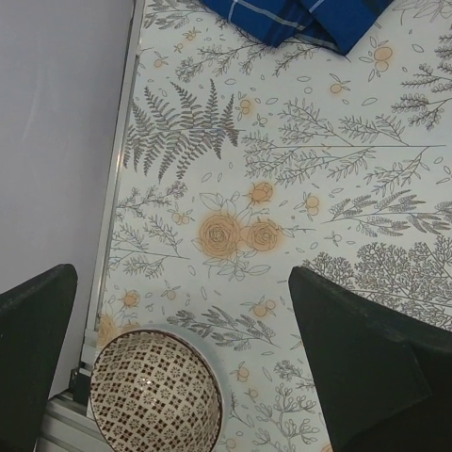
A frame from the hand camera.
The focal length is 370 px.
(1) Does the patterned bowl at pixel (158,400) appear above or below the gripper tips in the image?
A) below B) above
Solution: A
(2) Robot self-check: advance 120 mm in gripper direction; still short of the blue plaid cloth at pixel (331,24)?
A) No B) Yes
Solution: B
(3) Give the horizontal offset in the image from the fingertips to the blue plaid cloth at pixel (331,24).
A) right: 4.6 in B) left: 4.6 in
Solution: A
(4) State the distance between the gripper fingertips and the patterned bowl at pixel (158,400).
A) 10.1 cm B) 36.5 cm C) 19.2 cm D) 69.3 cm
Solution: C
